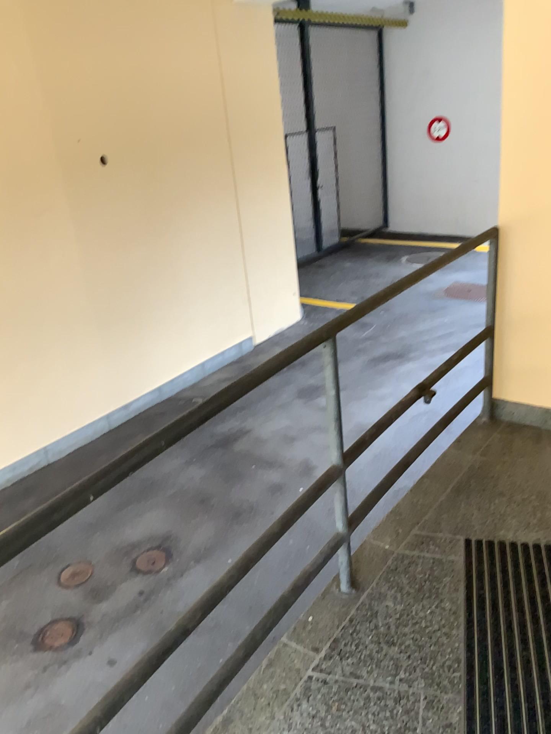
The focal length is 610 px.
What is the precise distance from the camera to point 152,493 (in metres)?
4.17

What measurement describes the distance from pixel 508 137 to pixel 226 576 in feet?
7.00

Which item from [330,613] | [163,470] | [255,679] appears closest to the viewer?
[255,679]

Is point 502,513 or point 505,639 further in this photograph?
point 502,513

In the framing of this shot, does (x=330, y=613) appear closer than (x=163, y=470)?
Yes

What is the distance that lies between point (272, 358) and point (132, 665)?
36.4 inches

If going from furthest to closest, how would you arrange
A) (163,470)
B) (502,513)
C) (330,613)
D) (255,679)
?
(163,470)
(502,513)
(330,613)
(255,679)

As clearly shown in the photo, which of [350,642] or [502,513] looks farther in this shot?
[502,513]

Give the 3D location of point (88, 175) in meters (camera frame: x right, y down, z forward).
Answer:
(-1.44, -1.43, 4.75)

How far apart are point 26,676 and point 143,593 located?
72 cm

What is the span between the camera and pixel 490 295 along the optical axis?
2.86 m

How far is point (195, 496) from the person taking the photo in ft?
13.6

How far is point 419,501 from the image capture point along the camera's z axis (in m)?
2.42

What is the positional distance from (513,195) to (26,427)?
3760 millimetres

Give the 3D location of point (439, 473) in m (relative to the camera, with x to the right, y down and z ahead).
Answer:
(0.70, 0.49, 2.60)

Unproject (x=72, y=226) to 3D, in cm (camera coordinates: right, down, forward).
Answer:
(-156, -102, 472)

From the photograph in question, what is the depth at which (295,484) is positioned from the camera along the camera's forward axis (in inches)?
165

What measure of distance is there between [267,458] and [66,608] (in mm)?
1726

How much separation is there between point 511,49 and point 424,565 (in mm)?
2067

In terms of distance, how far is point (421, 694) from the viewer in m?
1.65

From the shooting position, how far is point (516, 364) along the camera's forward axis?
2867 mm

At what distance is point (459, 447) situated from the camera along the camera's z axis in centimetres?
282

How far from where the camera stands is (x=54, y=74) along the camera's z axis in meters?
4.40
